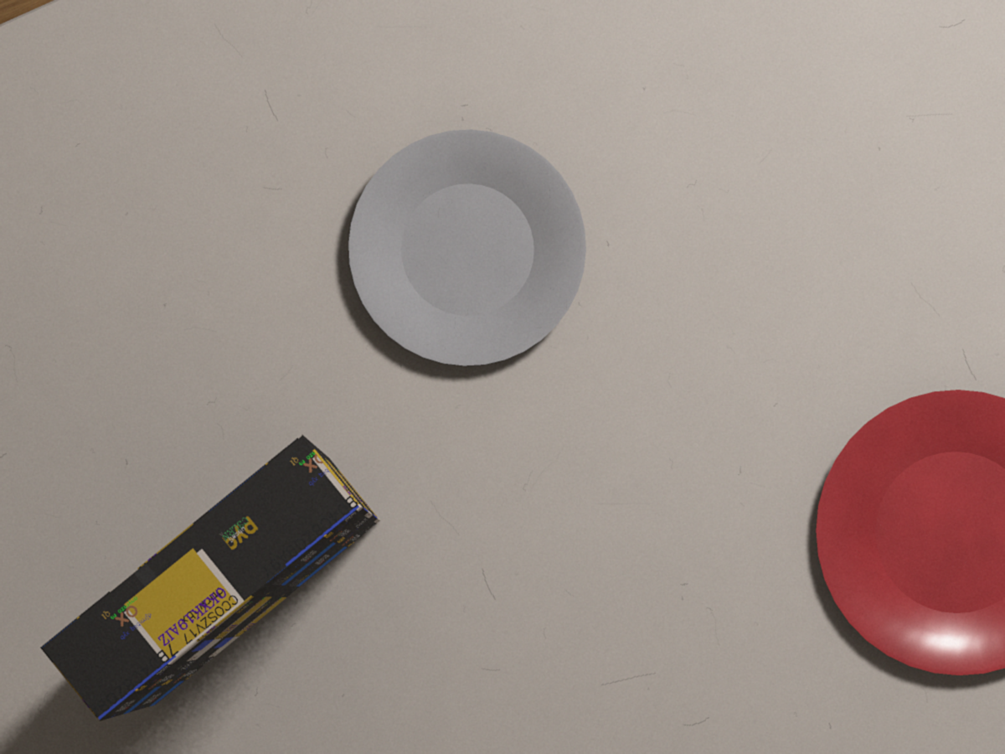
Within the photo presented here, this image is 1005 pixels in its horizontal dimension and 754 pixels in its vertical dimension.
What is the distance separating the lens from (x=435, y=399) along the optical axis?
206.4cm

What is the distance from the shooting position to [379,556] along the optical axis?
205.6cm

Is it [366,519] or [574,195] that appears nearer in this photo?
[366,519]

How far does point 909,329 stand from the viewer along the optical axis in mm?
2068

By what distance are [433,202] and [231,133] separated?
14.7 cm

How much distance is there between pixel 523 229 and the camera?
2.069 meters

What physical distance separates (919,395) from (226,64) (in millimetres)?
526

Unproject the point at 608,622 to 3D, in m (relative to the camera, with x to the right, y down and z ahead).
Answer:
(0.072, 0.167, 2.053)

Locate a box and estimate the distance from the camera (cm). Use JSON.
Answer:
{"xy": [211, 582], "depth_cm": 176.4}

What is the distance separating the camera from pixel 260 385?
81.28 inches

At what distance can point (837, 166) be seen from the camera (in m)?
2.076

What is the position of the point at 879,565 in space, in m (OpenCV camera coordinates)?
(0.256, 0.128, 2.051)

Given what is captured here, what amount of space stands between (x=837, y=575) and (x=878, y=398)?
4.93 inches

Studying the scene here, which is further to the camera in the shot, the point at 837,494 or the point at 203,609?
the point at 837,494

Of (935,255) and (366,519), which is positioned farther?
(935,255)

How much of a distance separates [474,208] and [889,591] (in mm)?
385

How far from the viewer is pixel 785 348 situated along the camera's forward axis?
2.067 meters

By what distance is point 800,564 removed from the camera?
2056 mm
